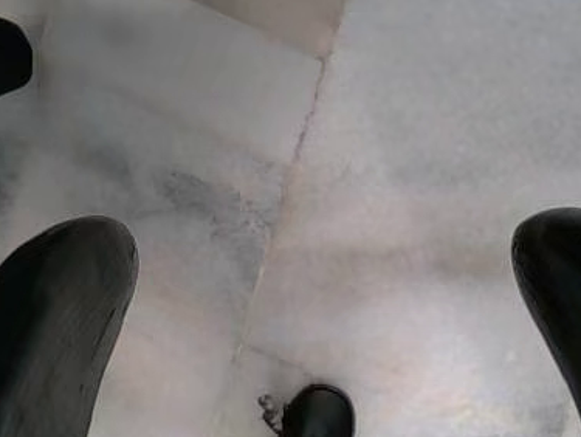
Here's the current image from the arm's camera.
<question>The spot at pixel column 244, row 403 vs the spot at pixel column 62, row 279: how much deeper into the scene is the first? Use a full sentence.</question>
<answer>How much farther the spot at pixel column 244, row 403 is than the spot at pixel column 62, row 279 from the camera: 53.9 cm.</answer>
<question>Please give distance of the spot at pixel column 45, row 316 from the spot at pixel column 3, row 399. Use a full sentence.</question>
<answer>A string stretched from the spot at pixel column 45, row 316 to the spot at pixel column 3, row 399 would measure 1.1 cm.</answer>
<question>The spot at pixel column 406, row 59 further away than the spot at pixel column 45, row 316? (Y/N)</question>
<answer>Y</answer>
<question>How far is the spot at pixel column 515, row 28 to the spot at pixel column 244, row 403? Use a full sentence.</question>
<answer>From the spot at pixel column 515, row 28 to the spot at pixel column 244, row 403 it is 45.6 cm.</answer>
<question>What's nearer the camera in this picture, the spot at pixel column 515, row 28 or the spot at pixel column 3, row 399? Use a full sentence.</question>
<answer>Between the spot at pixel column 3, row 399 and the spot at pixel column 515, row 28, the nearer to the camera turns out to be the spot at pixel column 3, row 399.</answer>
